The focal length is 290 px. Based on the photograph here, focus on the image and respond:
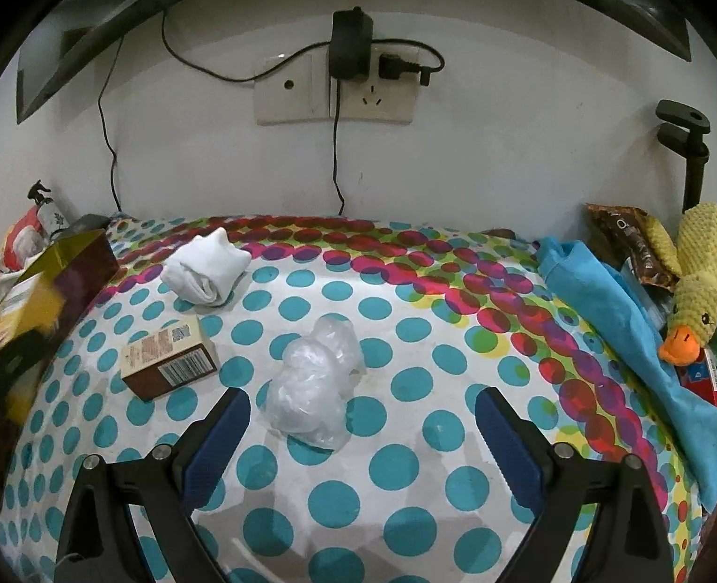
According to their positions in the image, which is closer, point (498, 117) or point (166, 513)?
point (166, 513)

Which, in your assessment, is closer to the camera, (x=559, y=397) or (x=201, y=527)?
(x=201, y=527)

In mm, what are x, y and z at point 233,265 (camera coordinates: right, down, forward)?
(-97, -21, 210)

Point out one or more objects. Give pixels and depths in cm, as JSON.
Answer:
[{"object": "dotted tablecloth", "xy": [411, 459], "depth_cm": 12.4}, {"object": "crumpled plastic bag", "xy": [313, 385], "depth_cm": 12.0}]

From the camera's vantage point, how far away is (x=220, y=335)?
188 mm

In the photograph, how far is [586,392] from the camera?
0.145 m

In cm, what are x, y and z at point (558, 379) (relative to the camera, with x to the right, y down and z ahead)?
(13.8, 5.8, 15.6)

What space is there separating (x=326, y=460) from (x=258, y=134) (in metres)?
0.322

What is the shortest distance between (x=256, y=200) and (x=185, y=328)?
23.0 centimetres

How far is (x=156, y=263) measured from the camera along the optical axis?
26.6cm

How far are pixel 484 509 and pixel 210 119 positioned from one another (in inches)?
16.92

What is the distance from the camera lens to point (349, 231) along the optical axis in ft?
0.990

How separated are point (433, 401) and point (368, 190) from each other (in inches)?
9.46

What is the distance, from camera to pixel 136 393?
0.438 feet

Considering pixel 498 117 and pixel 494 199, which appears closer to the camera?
pixel 498 117

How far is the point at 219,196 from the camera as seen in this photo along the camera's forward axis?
0.337 m

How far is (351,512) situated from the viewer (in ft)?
0.337

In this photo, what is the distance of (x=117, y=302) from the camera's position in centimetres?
21.5
